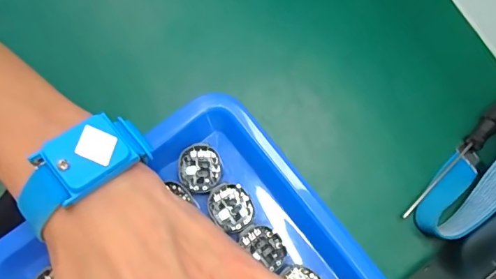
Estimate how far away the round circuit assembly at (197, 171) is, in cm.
25.8
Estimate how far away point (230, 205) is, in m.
0.246
